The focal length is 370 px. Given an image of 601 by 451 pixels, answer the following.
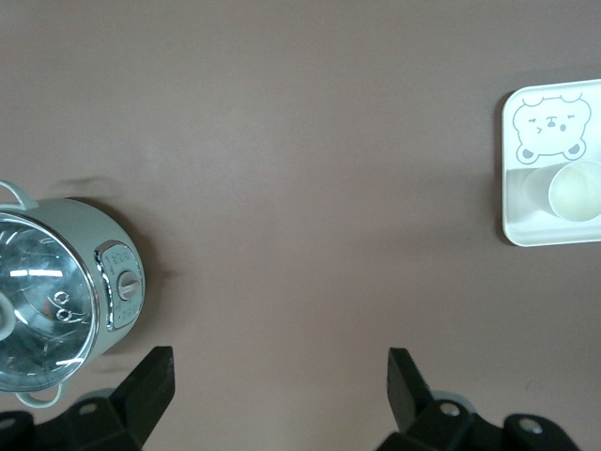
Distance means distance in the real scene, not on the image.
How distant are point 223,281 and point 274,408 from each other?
0.757 feet

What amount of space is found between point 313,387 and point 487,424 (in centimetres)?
52.5

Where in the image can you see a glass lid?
(57,300)

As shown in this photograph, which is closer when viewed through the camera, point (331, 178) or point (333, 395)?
point (331, 178)

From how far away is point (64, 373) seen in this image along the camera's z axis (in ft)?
1.592

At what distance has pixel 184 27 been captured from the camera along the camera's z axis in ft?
1.688

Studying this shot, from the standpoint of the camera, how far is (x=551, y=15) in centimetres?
48.1

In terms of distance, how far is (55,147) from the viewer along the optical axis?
0.556m

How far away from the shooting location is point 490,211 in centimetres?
52.8

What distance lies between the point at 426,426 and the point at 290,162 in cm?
46.7

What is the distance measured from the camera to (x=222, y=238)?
56.2 cm

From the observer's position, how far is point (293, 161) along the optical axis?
1.756 feet

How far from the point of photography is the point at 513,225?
20.62 inches

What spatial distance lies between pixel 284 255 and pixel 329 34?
0.322m

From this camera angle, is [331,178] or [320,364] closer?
[331,178]

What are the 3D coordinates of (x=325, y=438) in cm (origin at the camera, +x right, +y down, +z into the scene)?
(3.7, 34.9, 60.5)

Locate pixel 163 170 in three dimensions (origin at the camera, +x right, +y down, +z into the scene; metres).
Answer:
(-0.212, -0.090, 0.550)
